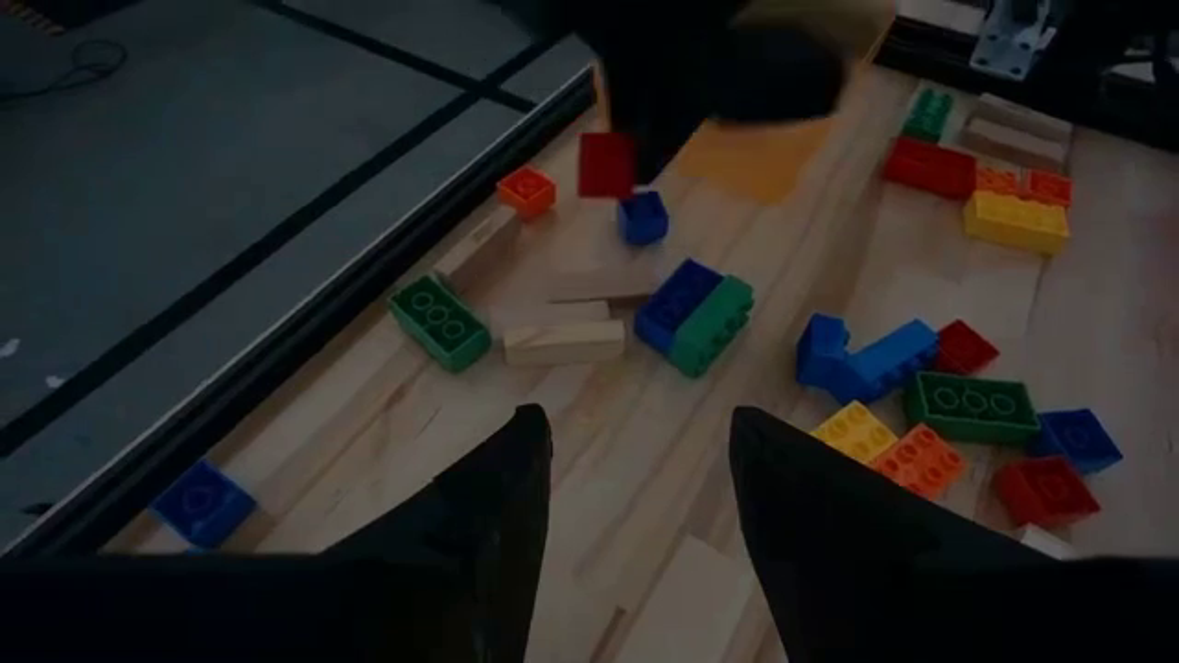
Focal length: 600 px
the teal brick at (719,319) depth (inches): 14.2
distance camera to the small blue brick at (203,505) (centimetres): 29.9
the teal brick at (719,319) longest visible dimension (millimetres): 70
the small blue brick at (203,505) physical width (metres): 0.039
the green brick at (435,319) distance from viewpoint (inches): 15.0
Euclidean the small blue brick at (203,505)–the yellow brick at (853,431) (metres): 0.346
